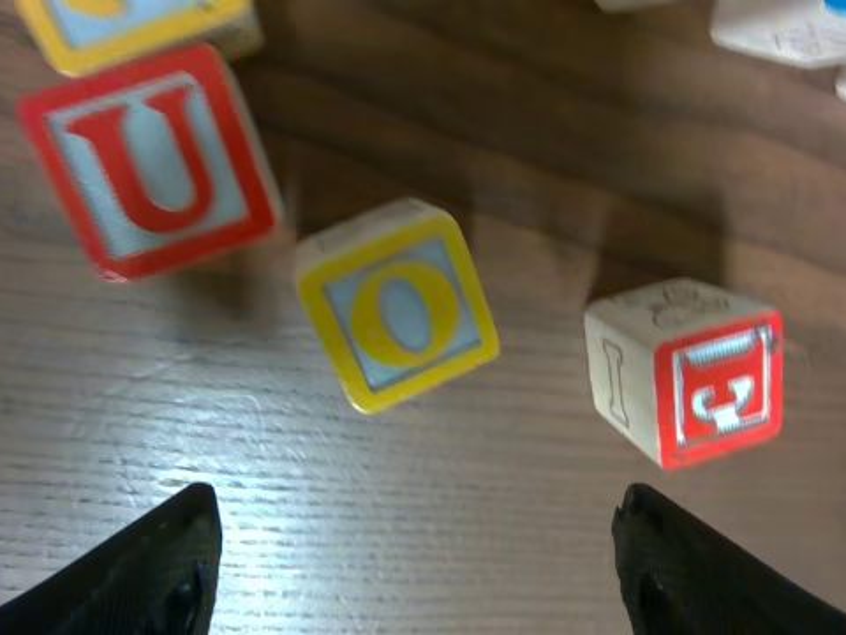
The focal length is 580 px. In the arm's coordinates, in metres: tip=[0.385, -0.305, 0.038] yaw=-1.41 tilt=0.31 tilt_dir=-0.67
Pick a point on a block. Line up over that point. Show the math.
Block: pixel (386, 281)
Spot straight below the gripper: (366, 413)
Error right in the image ≈ -0.001 m
Error up in the image ≈ 0.038 m
Image right, in the arm's axes = (cos(yaw), sin(yaw)) = (cos(-1.41), sin(-1.41)) = (0.160, -0.987)
Image up, in the arm's axes = (-sin(yaw), cos(yaw)) = (0.987, 0.160)
Move = error right · image right + error up · image up = -0.001 · (0.160, -0.987) + 0.038 · (0.987, 0.160) = (0.037, 0.007) m
Goal = tip + move = (0.385, -0.305) + (0.037, 0.007) = (0.422, -0.298) m
Length of the move = √(0.037² + 0.007²) = 0.038 m
Lined up before moving (within 0.02 m)? 0.038 ≥ 0.02, so no
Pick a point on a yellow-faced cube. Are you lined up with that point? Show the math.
Yellow-faced cube: pixel (94, 34)
Spot straight below the gripper: (366, 413)
Error right in the image ≈ -0.044 m
Error up in the image ≈ 0.075 m
Image right, in the arm's axes = (cos(yaw), sin(yaw)) = (cos(-1.41), sin(-1.41)) = (0.160, -0.987)
Image up, in the arm's axes = (-sin(yaw), cos(yaw)) = (0.987, 0.160)
Move = error right · image right + error up · image up = -0.044 · (0.160, -0.987) + 0.075 · (0.987, 0.160) = (0.067, 0.055) m
Goal = tip + move = (0.385, -0.305) + (0.067, 0.055) = (0.452, -0.250) m
Length of the move = √(0.067² + 0.055²) = 0.087 m
Lined up (within 0.02 m)? 0.087 ≥ 0.02, so no
